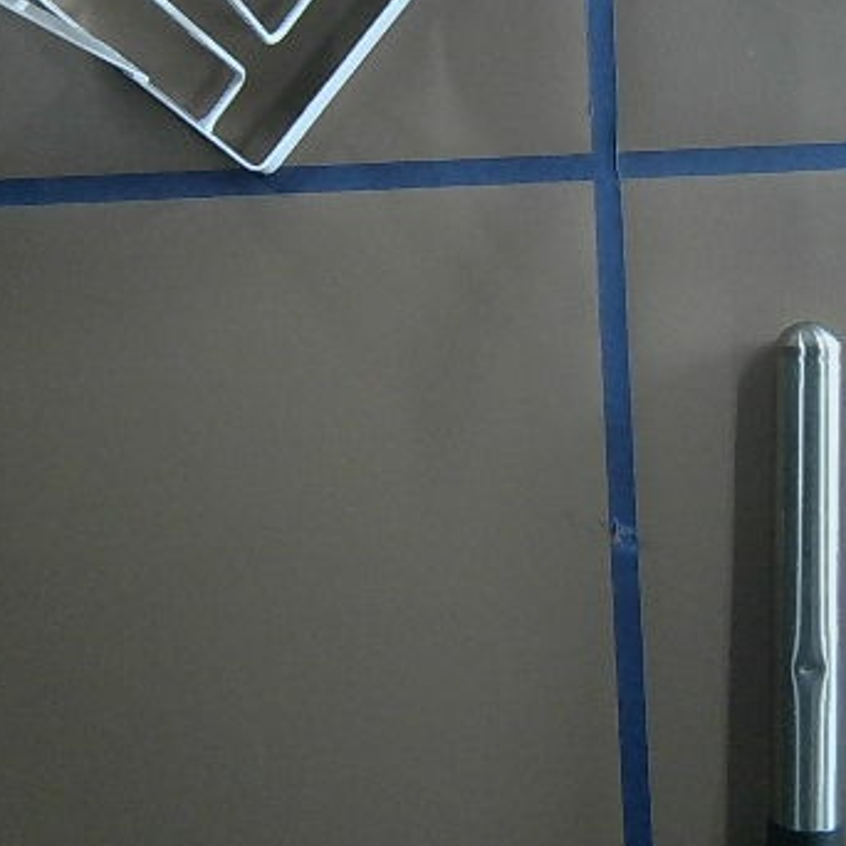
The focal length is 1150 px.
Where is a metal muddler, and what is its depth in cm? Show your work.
Location: (807, 629)
Endpoints: (774, 593), (841, 594)
Apparent size = √((841 − 774)² + (594 − 593)²) = 67 px
Physical size ≈ 2.3 cm
Distance = focal length × physical size / apparent size = 1150 × 2.3 / 67 = 39.5 cm
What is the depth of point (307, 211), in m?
0.414
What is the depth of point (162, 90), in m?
0.412
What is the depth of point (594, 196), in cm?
41.7
